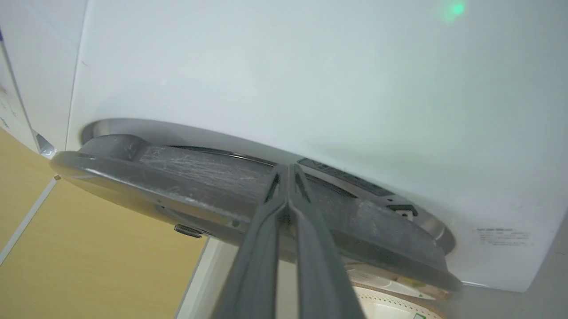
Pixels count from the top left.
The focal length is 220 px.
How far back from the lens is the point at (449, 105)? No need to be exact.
~7 cm
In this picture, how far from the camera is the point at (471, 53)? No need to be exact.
~6 cm
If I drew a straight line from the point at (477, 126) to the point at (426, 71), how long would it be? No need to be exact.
~3 cm
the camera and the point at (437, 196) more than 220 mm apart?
no
